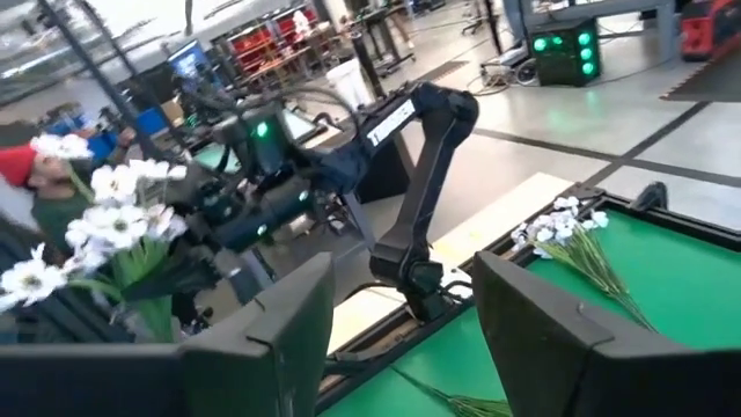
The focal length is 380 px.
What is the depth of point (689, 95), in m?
2.35
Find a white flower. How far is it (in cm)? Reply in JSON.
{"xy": [114, 180], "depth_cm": 33.4}
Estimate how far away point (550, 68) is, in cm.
325.6
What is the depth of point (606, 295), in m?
0.53
